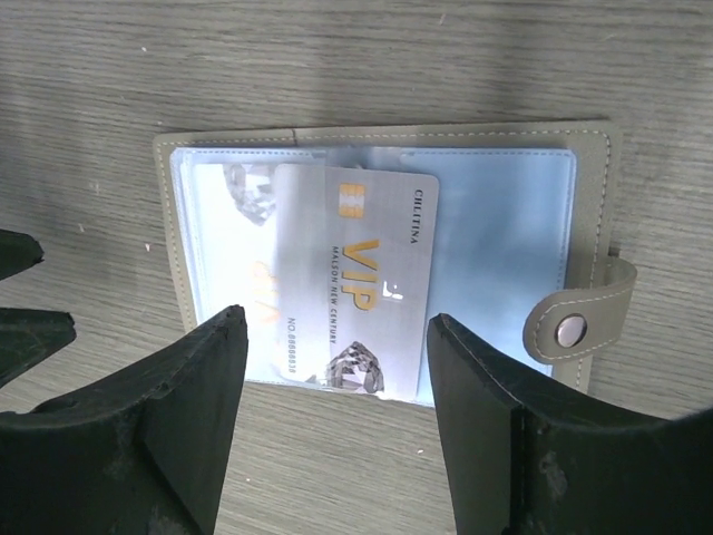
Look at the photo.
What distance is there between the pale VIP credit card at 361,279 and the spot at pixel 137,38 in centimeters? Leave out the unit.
12.0
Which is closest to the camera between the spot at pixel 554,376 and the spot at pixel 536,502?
spot at pixel 536,502
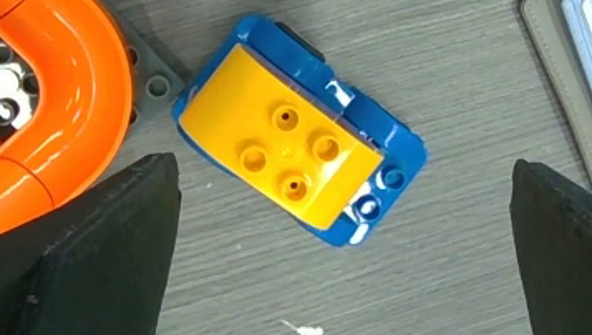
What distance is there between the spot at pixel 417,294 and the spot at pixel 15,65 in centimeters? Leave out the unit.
19.7
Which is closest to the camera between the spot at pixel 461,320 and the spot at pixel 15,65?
spot at pixel 15,65
